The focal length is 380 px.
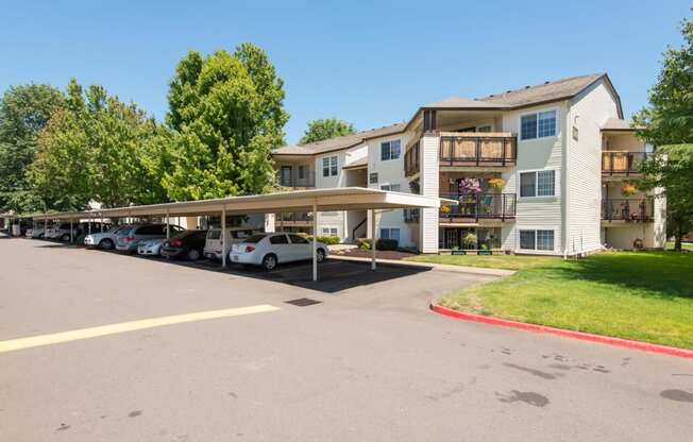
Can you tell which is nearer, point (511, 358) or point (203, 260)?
point (511, 358)

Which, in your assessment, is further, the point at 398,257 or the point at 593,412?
the point at 398,257

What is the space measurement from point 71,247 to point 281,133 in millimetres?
19812

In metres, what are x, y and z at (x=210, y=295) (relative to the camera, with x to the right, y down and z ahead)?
(-3.82, 2.11, 10.66)

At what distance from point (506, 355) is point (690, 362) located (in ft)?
8.80

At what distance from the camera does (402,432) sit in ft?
12.0

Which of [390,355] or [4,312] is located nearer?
[390,355]

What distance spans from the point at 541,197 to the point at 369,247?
1024 cm

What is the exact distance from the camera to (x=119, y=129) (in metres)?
29.4

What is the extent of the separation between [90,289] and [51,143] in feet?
91.3

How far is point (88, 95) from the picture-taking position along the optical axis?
30891 millimetres

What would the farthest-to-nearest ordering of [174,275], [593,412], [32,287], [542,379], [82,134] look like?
[82,134]
[174,275]
[32,287]
[542,379]
[593,412]

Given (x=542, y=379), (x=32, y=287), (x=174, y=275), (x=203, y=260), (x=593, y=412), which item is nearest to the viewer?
(x=593, y=412)

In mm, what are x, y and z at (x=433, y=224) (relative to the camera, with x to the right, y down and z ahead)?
(4940, 212, 21562)

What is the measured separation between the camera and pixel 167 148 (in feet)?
74.9

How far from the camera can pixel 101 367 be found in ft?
17.6

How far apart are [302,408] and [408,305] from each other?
235 inches

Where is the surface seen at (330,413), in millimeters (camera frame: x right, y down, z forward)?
(-176, 2059, 4035)

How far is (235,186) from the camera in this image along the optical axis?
22.1 meters

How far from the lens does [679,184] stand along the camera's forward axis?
11766 mm

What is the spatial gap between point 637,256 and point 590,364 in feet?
61.2

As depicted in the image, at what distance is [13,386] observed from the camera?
15.6 ft

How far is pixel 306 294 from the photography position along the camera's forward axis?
11.1 m
